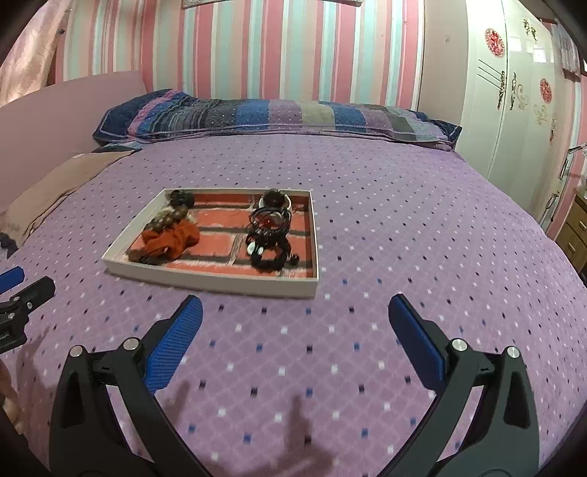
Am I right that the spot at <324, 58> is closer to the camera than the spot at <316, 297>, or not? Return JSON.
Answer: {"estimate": false}
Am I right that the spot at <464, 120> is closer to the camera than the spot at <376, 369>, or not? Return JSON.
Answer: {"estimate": false}
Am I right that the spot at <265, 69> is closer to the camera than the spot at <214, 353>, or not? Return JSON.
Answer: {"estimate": false}
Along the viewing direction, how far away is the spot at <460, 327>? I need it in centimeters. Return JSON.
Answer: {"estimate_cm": 23}
